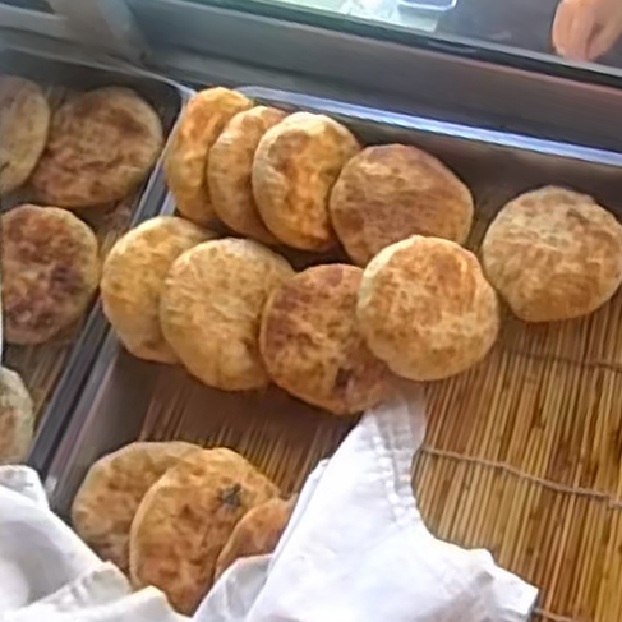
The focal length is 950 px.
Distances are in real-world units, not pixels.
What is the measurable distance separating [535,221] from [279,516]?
9.70 inches

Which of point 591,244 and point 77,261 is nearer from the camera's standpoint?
point 591,244

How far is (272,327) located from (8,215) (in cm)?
21.7

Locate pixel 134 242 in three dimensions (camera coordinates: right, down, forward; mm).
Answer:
(-111, -47, 632)

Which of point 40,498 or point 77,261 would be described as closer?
point 40,498

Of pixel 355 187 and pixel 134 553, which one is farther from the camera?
pixel 355 187

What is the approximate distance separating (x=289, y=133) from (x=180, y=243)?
0.101 metres

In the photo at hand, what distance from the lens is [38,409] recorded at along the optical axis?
0.671 metres

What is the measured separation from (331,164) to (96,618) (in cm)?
30.6

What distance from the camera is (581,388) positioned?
610 millimetres

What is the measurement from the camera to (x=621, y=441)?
59.3cm

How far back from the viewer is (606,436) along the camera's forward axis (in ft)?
1.957

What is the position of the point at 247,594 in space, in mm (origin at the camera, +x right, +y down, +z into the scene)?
(-31, 151, 549)

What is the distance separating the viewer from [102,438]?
24.95 inches

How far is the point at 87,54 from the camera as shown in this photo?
28.19 inches

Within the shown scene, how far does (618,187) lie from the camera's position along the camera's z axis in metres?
0.656

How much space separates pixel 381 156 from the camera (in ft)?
2.137

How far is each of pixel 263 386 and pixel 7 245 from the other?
211 millimetres

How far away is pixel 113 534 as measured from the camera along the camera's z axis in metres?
0.606

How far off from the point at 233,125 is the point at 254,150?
24 mm

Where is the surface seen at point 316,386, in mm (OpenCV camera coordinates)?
(5, 45, 612)
